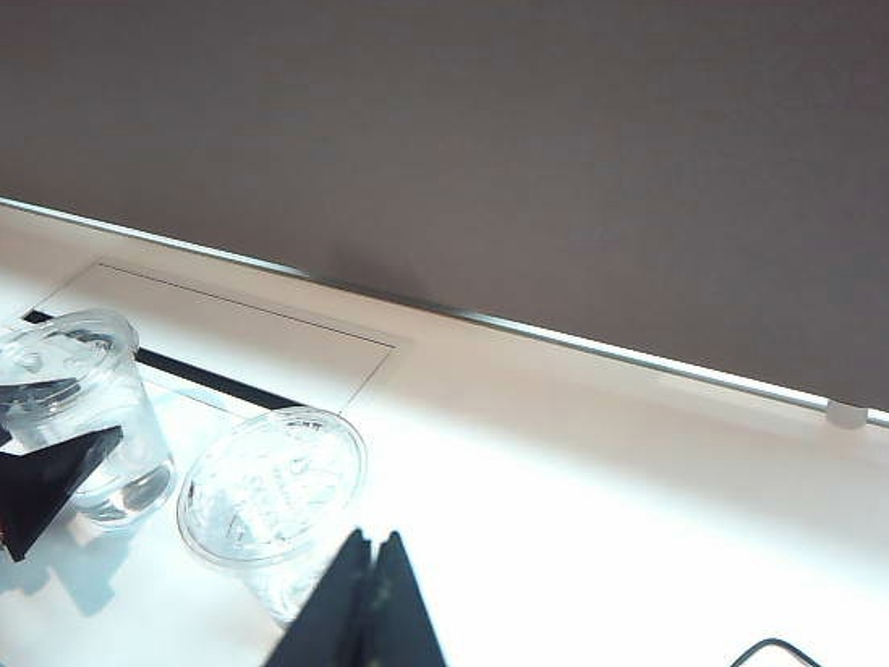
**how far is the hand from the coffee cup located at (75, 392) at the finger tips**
407 mm.

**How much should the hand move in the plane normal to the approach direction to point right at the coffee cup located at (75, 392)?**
Left: 219 mm and down: 208 mm.

